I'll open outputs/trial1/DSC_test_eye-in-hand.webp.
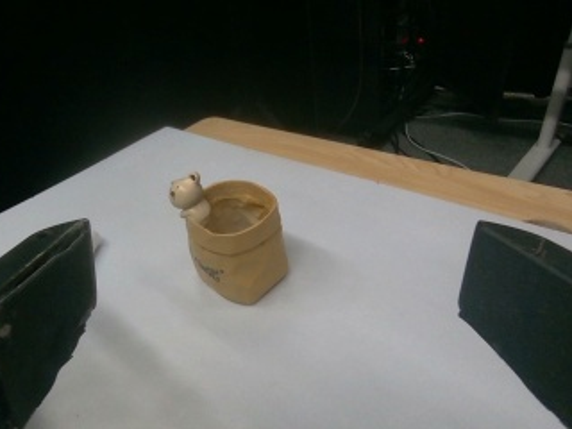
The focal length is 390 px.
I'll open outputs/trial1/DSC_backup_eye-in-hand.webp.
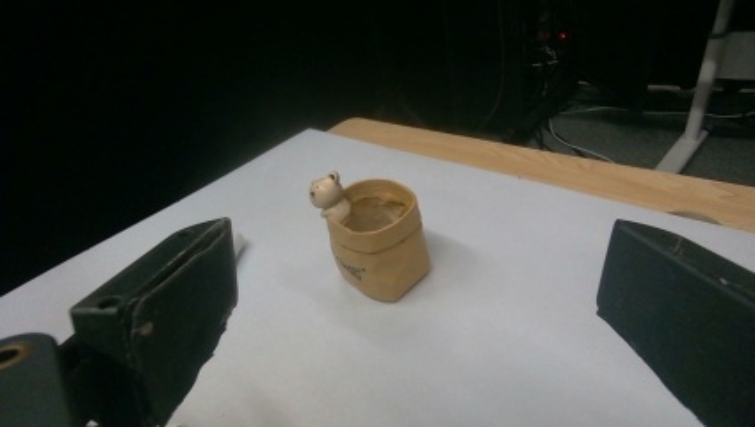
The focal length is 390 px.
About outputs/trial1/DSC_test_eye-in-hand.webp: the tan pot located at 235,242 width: 7.7 cm.
